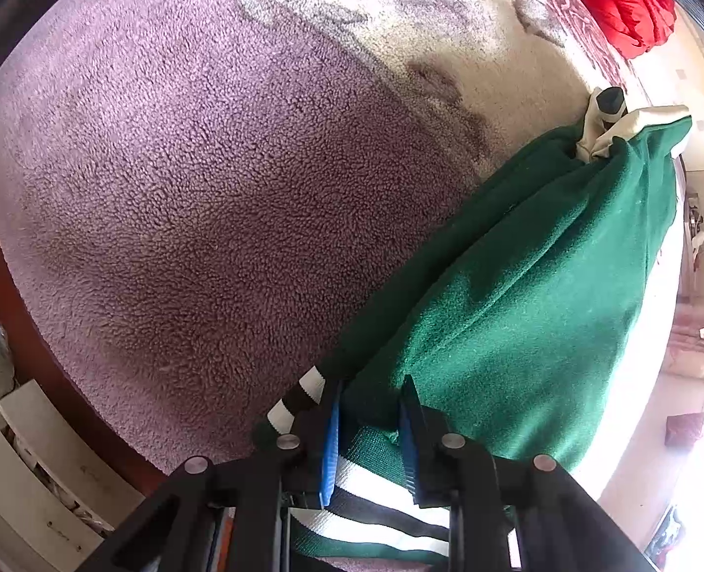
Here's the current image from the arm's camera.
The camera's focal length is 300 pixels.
Input: Compared with point (590, 151), is the purple blanket at pixel (191, 191) farther from the camera? (Y/N)
It may not be in the frame, in which case answer N/A.
Output: N
Input: Estimate how far from the lens point (330, 186) is. No need to be exact.
Output: 6 inches
Input: How far back from the lens is point (247, 420)? No need to be exact.
Output: 6 inches
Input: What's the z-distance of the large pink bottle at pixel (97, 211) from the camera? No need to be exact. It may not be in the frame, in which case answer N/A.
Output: N/A
